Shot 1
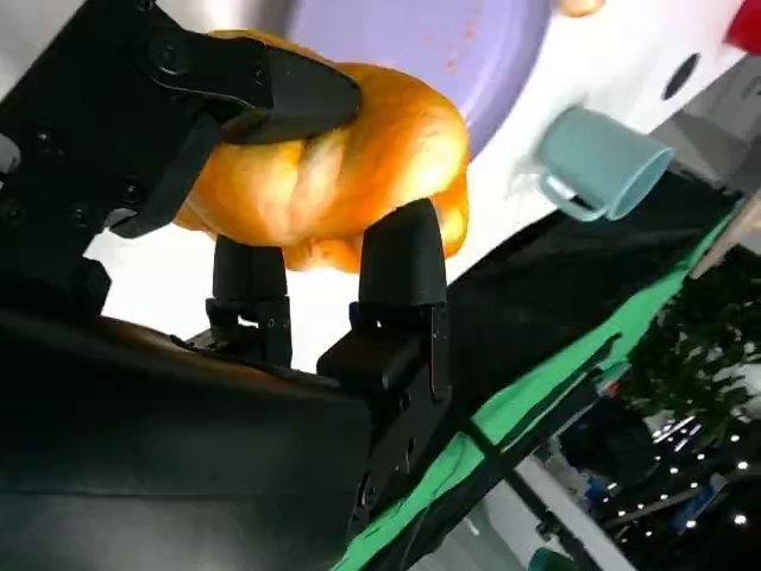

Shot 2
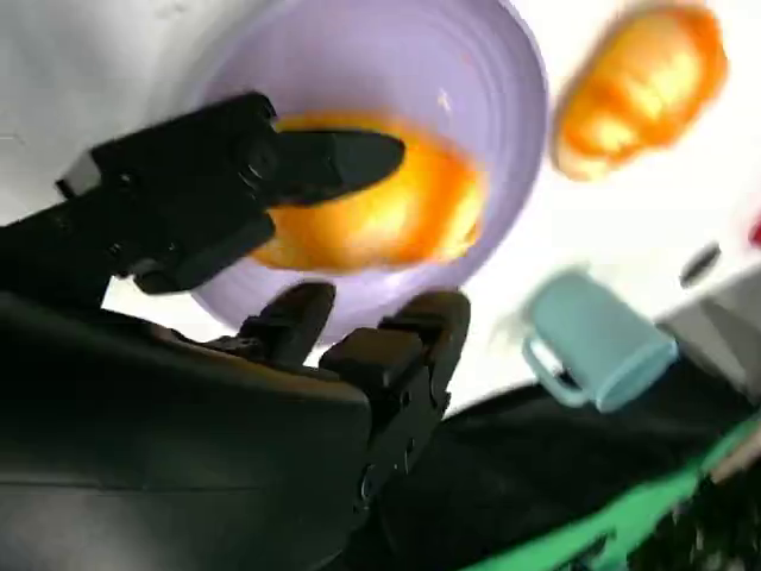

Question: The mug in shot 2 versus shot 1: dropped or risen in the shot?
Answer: dropped

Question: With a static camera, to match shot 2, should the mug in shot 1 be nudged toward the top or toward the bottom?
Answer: toward the bottom

